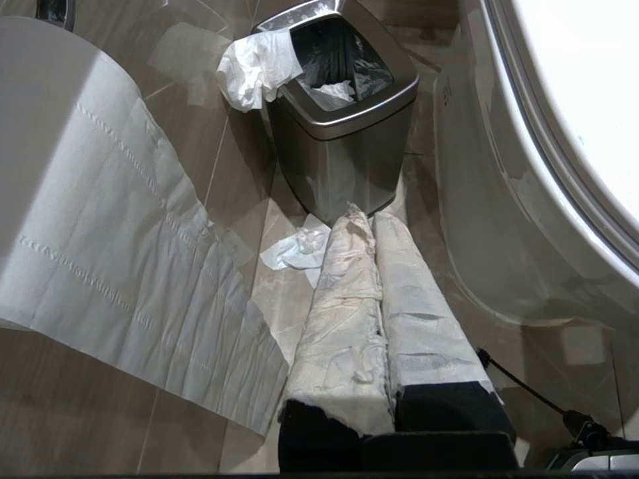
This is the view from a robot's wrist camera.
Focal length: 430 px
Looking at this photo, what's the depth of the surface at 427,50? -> Maybe 100.9 cm.
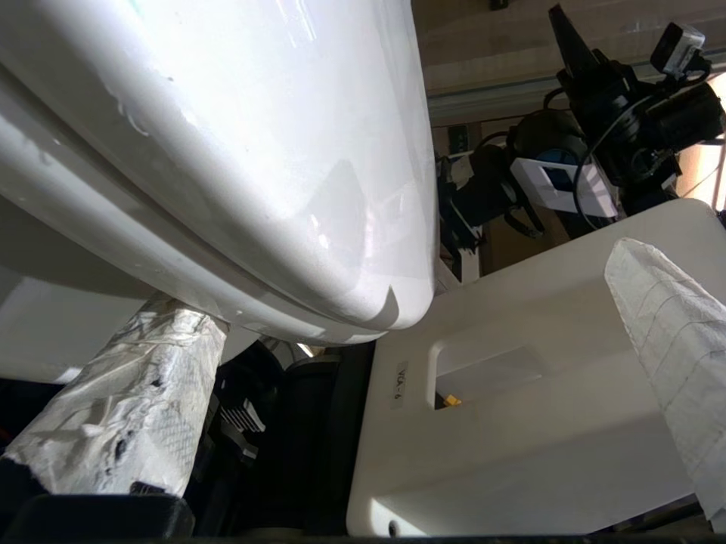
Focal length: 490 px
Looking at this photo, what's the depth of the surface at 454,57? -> Maybe 142.0 cm.
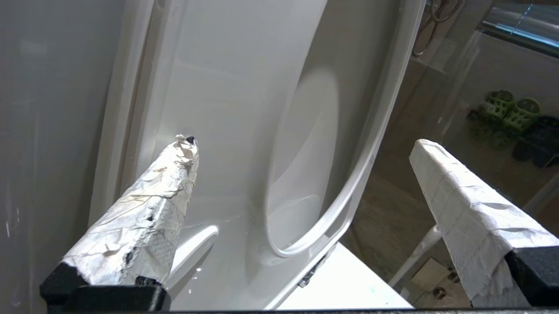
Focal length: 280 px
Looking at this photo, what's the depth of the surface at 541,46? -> Maybe 113.8 cm.
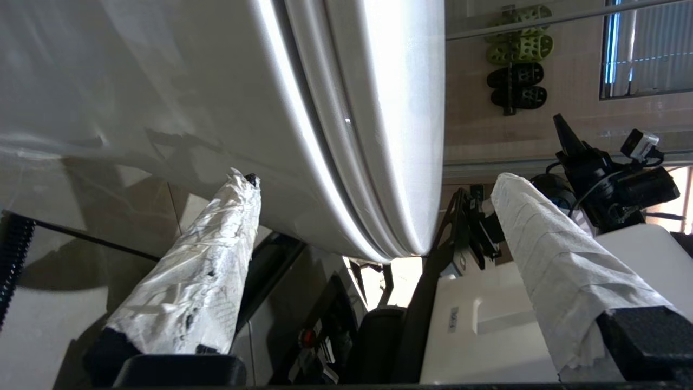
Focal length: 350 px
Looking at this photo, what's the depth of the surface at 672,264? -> Maybe 29.9 cm.
